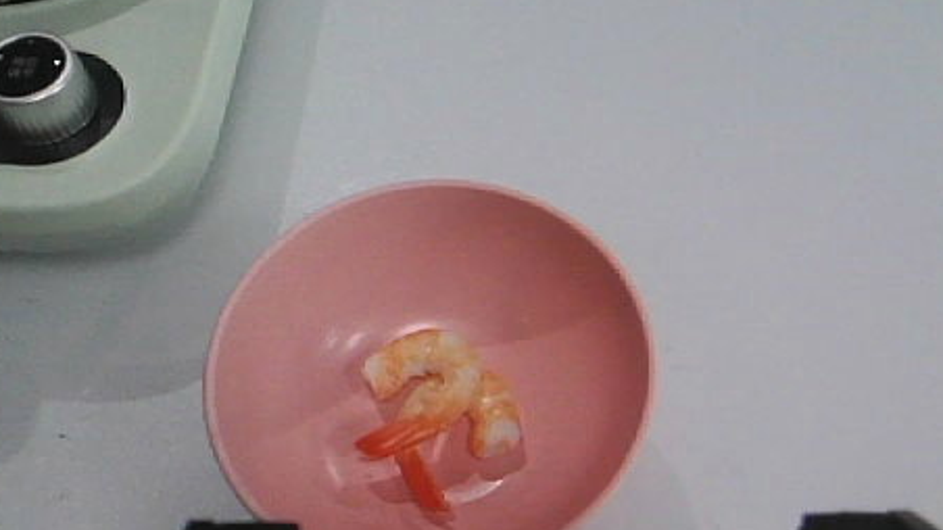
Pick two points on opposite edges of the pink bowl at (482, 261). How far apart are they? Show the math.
True size ≈ 13.2 cm
Edge pixels: (260, 258), (600, 501)
Apparent size = sqrt((600 - 260)^2 + (501 - 258)^2) = 418 px
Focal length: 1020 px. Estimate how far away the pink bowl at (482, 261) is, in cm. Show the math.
Depth = focal length * true size / apparent size = 1020 * 13.2 / 418 = 32.2 cm
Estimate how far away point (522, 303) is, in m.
0.358
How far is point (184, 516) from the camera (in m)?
0.347
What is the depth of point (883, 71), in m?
0.450
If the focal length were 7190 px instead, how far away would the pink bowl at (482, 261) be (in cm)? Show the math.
Depth = focal length * true size / apparent size = 7190 * 13.2 / 418 = 227.1 cm
